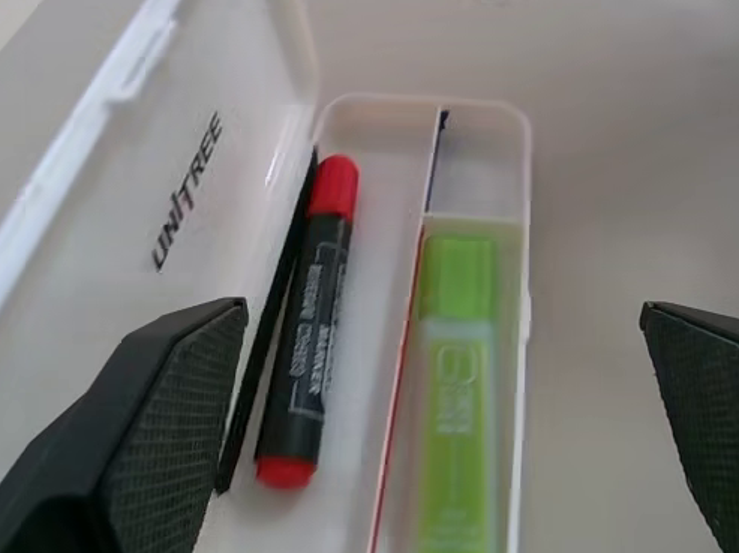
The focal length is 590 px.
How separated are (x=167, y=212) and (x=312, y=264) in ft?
0.201

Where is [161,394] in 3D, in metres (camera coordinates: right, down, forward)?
(-0.024, 0.014, 0.069)

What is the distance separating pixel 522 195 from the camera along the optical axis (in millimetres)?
236

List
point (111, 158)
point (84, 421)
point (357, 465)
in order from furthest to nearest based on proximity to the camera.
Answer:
point (357, 465), point (111, 158), point (84, 421)

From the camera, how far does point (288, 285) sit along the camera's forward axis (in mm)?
216

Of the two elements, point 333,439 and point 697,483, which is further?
point 333,439

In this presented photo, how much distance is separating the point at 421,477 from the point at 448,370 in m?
0.034

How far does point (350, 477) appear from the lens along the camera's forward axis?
0.629 feet

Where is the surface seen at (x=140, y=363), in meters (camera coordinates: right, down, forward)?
(-0.027, 0.010, 0.072)

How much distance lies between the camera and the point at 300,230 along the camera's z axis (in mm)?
223

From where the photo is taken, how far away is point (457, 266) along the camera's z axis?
0.209m

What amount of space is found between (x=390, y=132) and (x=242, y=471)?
0.153 meters

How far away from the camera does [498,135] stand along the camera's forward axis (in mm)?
254

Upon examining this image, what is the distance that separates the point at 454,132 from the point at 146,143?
0.482 ft

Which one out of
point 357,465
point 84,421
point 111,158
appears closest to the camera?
point 84,421

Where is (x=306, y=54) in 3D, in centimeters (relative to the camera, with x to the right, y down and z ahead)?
(-2.5, -8.9, 23.8)

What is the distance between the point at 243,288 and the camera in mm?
208

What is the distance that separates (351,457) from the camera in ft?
0.640

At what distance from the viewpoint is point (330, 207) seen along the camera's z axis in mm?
222

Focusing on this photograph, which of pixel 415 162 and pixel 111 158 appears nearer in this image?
pixel 111 158

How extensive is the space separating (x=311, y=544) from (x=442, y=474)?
4.8cm

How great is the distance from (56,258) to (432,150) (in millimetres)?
166

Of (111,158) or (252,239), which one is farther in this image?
(252,239)
